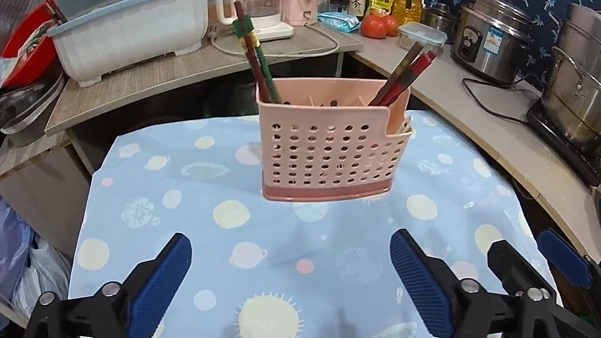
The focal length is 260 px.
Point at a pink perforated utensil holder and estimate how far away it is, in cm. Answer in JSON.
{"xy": [331, 153], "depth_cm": 29.3}
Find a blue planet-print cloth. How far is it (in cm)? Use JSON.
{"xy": [246, 287], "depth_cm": 25.4}
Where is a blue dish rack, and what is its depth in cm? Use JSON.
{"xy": [130, 8], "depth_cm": 40.5}
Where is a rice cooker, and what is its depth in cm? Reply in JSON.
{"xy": [493, 36], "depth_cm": 50.4}
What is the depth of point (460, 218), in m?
0.312
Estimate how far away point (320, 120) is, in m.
0.259
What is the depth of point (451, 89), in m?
0.539
